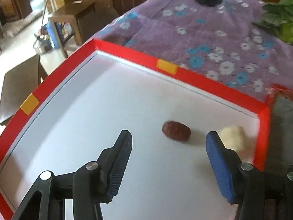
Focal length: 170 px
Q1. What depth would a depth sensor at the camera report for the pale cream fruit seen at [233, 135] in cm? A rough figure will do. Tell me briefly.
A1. Around 15 cm.

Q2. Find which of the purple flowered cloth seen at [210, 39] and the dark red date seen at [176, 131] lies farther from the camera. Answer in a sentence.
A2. The purple flowered cloth sits farther back.

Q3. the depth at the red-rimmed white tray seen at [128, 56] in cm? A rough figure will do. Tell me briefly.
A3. 22 cm.

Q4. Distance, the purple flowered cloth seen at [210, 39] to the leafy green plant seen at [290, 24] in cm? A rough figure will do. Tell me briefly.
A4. Best guess: 21 cm.

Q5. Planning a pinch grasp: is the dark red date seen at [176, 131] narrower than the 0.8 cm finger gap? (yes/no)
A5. no

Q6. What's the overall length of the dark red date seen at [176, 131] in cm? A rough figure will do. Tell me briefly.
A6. Around 3 cm, longest side.

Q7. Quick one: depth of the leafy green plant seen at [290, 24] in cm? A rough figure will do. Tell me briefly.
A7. Close to 27 cm.

